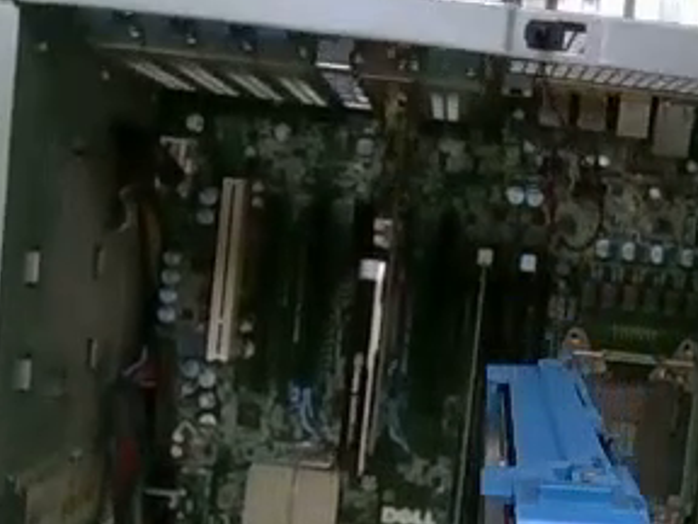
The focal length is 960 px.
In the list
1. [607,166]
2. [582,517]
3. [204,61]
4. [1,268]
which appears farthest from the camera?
[607,166]

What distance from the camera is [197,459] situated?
1.555 feet

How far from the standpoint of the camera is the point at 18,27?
1.077ft

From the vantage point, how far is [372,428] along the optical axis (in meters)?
0.394

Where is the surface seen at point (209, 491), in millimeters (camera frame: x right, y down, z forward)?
(-66, 112, 474)

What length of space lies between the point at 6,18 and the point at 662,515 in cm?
35.2

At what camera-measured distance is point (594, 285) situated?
0.448 metres

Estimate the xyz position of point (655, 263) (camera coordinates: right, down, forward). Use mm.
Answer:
(148, 0, 447)

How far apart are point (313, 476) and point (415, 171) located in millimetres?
154

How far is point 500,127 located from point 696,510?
0.211 meters

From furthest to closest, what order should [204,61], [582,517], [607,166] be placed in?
[607,166], [204,61], [582,517]

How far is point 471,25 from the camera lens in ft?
1.015

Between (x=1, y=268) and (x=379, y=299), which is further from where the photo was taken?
(x=379, y=299)

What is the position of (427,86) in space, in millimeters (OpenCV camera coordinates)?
(30, -65, 362)

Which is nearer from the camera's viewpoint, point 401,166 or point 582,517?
point 582,517

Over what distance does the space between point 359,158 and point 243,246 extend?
69 mm

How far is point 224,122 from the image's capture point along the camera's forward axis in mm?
469

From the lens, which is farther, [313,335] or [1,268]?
[313,335]

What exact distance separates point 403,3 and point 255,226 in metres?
0.178

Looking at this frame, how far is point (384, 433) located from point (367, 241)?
93mm

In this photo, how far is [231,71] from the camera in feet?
1.271

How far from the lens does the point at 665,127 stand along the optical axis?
0.419 m

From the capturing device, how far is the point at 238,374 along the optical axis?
0.471 meters
